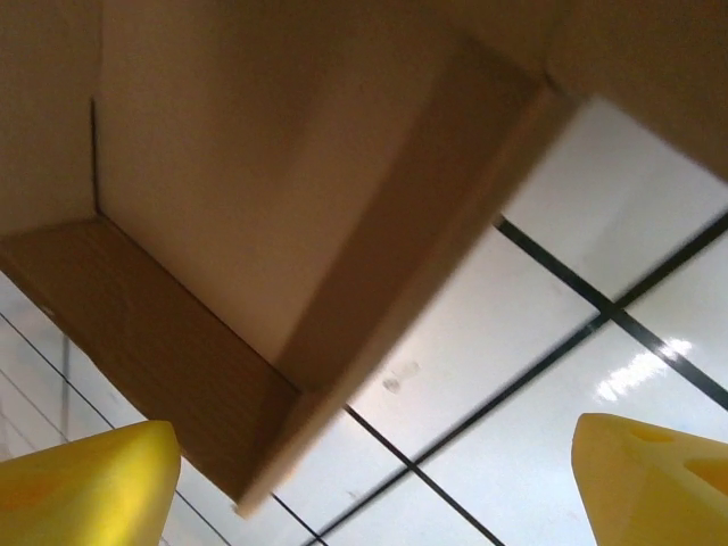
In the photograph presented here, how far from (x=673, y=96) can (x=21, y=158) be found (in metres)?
0.203

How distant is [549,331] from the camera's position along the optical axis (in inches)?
4.78

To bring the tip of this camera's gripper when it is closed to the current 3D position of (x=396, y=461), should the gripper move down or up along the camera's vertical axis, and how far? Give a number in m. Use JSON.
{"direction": "down", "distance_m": 0.038}

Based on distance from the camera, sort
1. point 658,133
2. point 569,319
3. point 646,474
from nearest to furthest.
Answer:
point 646,474 → point 658,133 → point 569,319

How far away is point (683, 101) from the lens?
8.1 cm

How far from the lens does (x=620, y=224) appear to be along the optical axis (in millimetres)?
102

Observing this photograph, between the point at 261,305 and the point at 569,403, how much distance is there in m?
0.114

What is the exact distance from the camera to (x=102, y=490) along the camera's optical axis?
69 mm

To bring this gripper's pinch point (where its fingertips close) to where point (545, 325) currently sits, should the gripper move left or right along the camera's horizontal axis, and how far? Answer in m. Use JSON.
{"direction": "right", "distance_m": 0.047}

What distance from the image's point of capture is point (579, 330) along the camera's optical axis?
117 millimetres

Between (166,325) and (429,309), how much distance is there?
0.110 meters

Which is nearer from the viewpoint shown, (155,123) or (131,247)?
(155,123)

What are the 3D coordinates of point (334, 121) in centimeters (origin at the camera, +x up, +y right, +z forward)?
(4.4, -0.8, 12.7)

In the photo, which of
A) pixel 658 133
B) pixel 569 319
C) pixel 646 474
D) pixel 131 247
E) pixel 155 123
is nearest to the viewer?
pixel 646 474

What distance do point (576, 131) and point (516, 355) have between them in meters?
0.063

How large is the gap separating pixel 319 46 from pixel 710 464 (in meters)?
0.123

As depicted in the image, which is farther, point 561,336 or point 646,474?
point 561,336

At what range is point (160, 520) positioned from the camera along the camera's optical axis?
87 millimetres

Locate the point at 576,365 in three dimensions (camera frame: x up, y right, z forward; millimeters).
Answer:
(-24, 58, 122)

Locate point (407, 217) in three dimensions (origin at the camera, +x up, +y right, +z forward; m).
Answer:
(0.017, 0.013, 0.129)

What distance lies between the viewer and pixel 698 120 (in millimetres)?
82

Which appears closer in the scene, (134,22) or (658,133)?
(658,133)

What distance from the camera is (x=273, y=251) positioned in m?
0.161

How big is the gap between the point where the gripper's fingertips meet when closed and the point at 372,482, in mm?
111

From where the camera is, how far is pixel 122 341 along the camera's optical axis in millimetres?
169

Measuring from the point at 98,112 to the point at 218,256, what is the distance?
7.5 centimetres

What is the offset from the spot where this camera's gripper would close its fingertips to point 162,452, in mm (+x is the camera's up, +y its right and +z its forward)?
(0, -42, -5)
